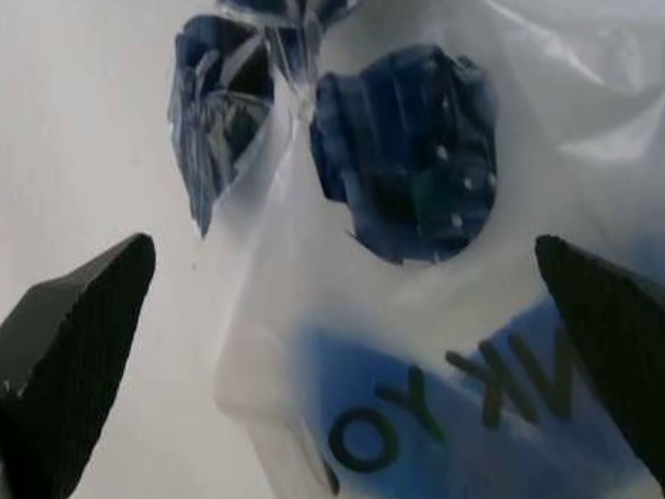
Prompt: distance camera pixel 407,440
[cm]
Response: Around 16.9 cm

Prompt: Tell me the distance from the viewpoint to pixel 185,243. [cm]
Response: Around 20.1 cm

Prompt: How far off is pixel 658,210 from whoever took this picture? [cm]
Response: Around 10.8 cm

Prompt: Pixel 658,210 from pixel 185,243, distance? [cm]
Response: Around 16.7 cm

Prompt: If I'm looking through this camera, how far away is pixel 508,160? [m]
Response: Around 0.122 m

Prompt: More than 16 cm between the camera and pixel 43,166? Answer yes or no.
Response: Yes

